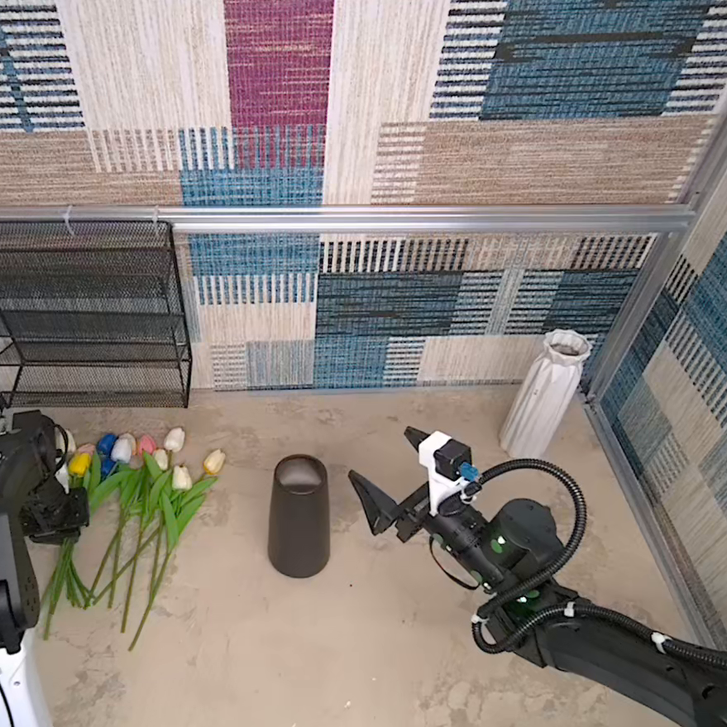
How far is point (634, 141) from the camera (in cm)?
91.8
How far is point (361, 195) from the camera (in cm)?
97.3
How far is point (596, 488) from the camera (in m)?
1.11
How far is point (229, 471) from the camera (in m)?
1.11
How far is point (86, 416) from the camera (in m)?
1.21
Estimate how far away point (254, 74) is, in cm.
82.5
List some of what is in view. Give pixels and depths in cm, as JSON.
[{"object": "black tapered vase", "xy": [298, 546], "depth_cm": 97.4}, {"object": "black wire shelf rack", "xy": [56, 313], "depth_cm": 112.6}]
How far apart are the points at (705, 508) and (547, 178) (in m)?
0.57
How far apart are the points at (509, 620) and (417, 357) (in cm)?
69.4
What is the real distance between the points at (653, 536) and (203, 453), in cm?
80.0
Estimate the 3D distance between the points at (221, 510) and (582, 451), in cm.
67.2
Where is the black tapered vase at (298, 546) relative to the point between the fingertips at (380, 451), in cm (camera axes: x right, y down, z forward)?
-9.1, 14.7, 20.1
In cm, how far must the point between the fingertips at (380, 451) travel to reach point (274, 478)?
15.6
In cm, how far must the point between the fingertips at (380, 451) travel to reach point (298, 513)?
18.2
